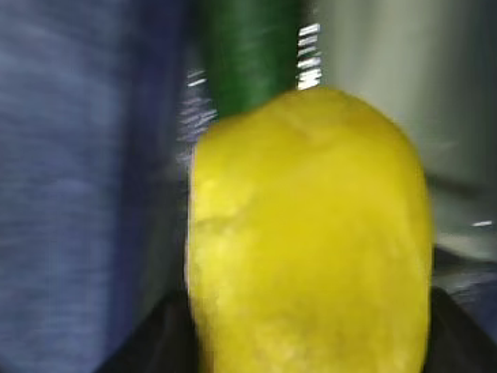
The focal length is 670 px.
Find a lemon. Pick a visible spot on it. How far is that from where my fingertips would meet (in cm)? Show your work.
Where the fingertips would meet: at (302, 335), depth ≈ 12.1 cm
Lemon: at (309, 281), depth ≈ 9.5 cm
Ahead = object depth − fingertip depth = 9.5 − 12.1 = -2.6 cm
Right of the fingertips ≈ 0.1 cm
Down from the fingertips ≈ -1.3 cm
Straight-line distance = √(ahead² + right² + down²) = √((-2.6)² + 0.1² + (-1.3)²) = 2.9 cm
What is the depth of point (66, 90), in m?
0.126
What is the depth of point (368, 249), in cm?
9.7
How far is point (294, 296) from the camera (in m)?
0.095
